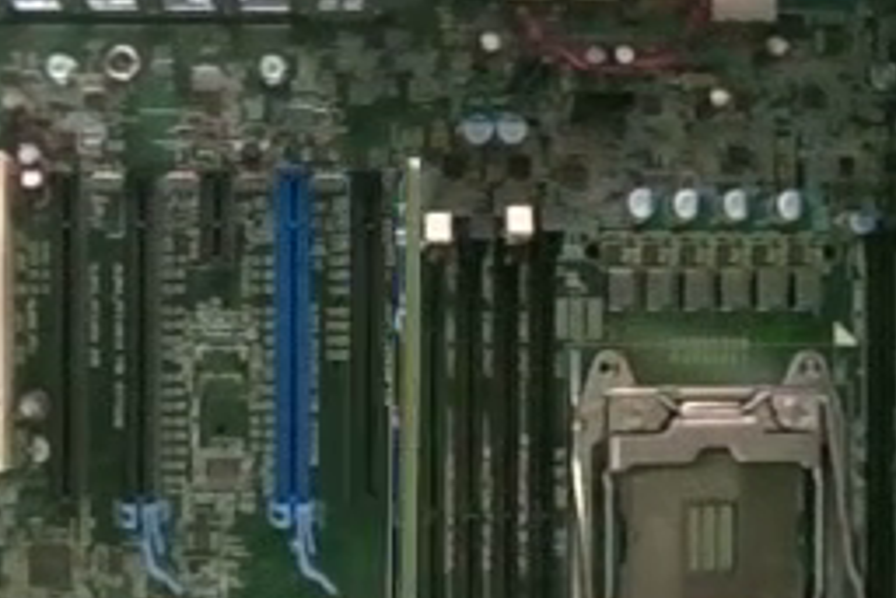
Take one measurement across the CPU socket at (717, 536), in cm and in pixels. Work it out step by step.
Real size ≈ 7.8 cm
Edges: (575, 536), (852, 536)
Apparent size = 852 - 575 = 277 px
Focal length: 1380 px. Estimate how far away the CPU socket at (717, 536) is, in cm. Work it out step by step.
Depth = focal length * real size / apparent size = 1380 * 7.8 / 277 = 38.9 cm
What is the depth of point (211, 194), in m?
0.372
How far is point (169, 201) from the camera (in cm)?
38.1
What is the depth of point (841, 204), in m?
0.385
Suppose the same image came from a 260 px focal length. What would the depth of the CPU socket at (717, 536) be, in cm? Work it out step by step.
Depth = focal length * real size / apparent size = 260 * 7.8 / 277 = 7.3 cm
